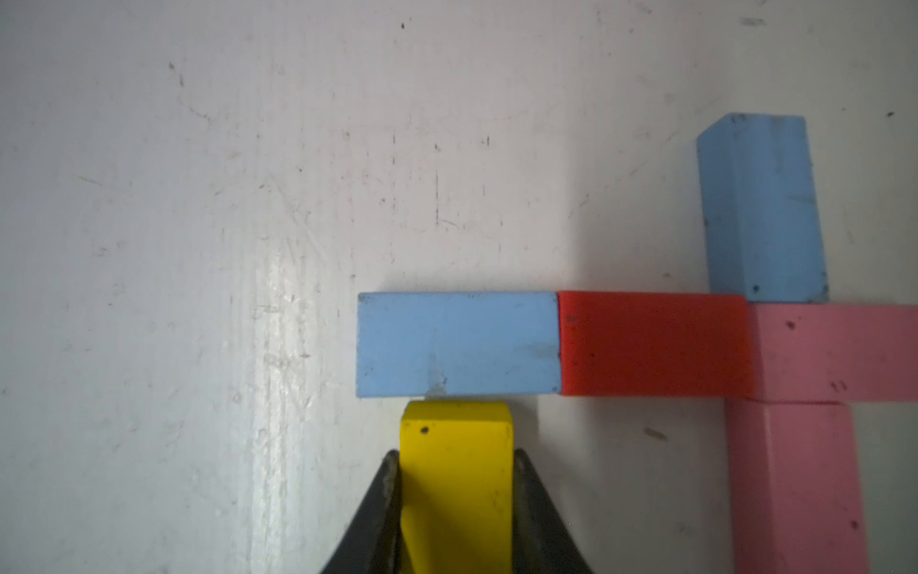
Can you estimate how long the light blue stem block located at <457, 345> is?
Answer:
2.4 inches
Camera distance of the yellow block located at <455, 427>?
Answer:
3.4 inches
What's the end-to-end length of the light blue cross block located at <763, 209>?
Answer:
2.4 inches
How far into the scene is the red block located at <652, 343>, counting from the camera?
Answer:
3.9 inches
